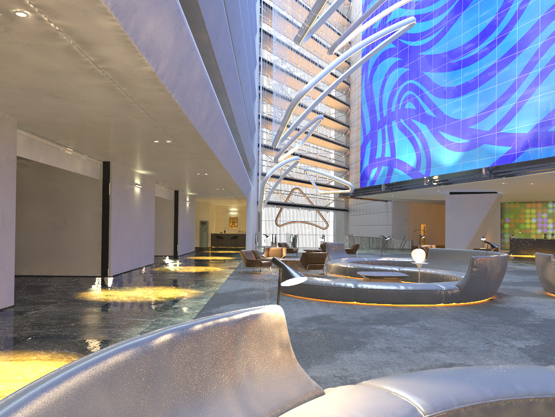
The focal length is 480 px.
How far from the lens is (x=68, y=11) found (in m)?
4.41

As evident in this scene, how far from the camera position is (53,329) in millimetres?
6960

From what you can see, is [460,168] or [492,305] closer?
[492,305]

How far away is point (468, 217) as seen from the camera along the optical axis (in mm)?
31457

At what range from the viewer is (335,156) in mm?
56278

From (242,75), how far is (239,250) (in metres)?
13.6

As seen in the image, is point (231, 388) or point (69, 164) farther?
point (69, 164)

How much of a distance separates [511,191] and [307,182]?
23.5 m

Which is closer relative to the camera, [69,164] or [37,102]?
[37,102]

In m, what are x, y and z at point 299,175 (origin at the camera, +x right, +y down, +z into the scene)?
(2.31, -5.11, 49.31)

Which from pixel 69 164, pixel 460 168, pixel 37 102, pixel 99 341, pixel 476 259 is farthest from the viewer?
pixel 460 168

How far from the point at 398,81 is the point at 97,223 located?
27157mm

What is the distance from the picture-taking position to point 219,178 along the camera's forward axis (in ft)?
63.0

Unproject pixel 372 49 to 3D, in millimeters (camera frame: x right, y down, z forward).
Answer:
(7638, -14172, 38792)

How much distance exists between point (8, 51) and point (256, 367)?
15.7 feet

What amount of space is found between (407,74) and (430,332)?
30.2 metres

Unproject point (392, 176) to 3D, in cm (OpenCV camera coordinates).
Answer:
(853, -356, 3557)

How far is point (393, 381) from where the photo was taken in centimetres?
338

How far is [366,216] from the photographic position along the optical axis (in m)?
52.5

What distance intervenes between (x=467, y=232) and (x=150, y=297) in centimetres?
2589

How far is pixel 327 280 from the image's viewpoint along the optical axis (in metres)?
10.1

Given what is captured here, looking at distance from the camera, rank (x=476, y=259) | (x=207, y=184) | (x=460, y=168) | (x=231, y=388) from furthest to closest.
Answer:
(x=460, y=168), (x=207, y=184), (x=476, y=259), (x=231, y=388)

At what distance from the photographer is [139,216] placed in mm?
17338
